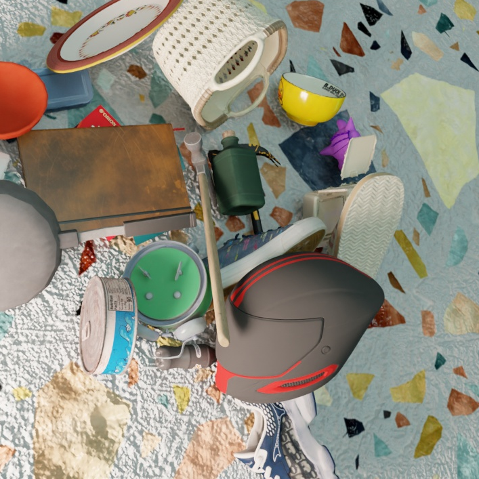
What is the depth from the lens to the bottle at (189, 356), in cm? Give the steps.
Opposite edges: (155, 359), (215, 355)
True span across the line of sight ≈ 8.8 cm
Apparent span = √((215 - 155)² + (359 - 355)²) = 60 px
Focal length ≈ 620 px
Depth = focal length × true span / apparent span = 620 × 8.8 / 60 = 90.9 cm
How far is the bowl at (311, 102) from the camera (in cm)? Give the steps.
Opposite edges: (278, 97), (345, 97)
True span across the line of sight ≈ 11.8 cm
Apparent span = 345 - 278 = 67 px
Depth = focal length × true span / apparent span = 620 × 11.8 / 67 = 109.2 cm
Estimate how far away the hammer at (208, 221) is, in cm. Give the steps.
Opposite edges: (191, 131), (228, 346)
True span across the line of sight ≈ 31.0 cm
Apparent span = √((228 - 191)² + (346 - 131)²) = 218 px
Depth = focal length × true span / apparent span = 620 × 31.0 / 218 = 88.2 cm
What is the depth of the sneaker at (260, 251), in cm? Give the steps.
Opposite edges: (220, 273), (323, 223)
True span across the line of sight ≈ 17.7 cm
Apparent span = √((323 - 220)² + (273 - 223)²) = 114 px
Depth = focal length × true span / apparent span = 620 × 17.7 / 114 = 96.3 cm
